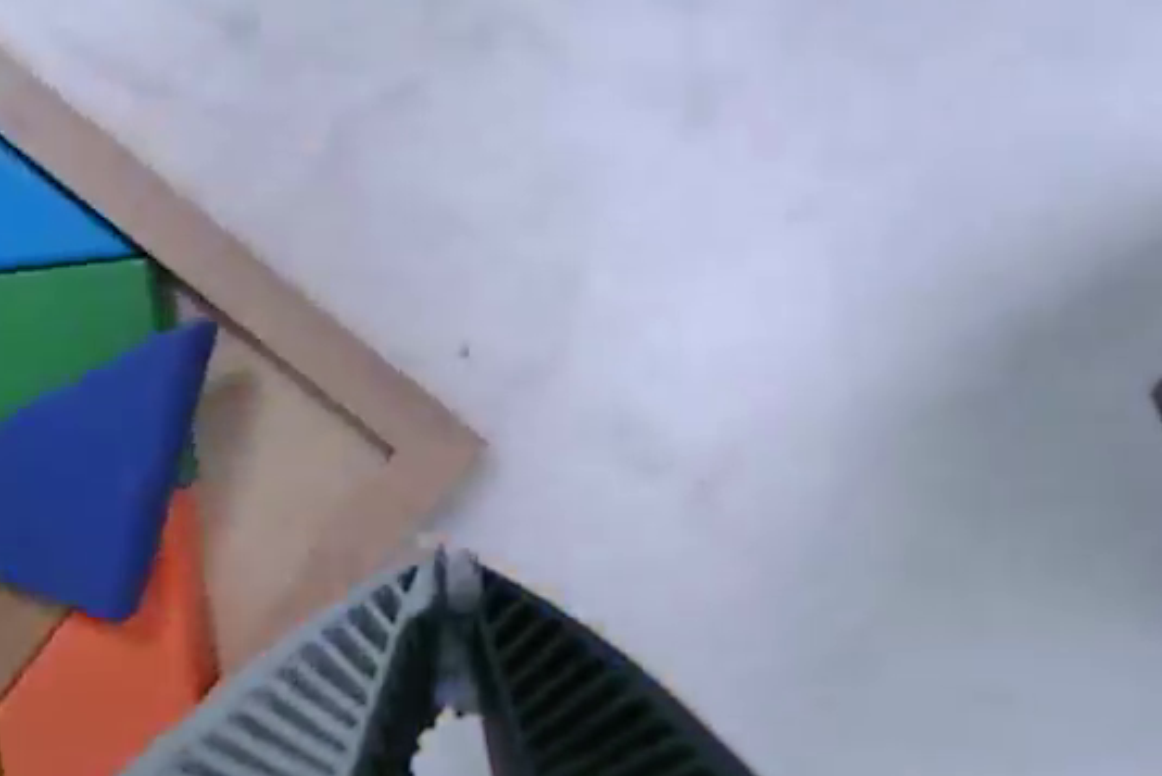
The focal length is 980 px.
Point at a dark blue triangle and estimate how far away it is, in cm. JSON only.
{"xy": [48, 505], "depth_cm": 14.2}
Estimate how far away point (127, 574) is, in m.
0.14
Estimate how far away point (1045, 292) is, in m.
0.14
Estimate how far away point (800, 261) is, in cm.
14.7
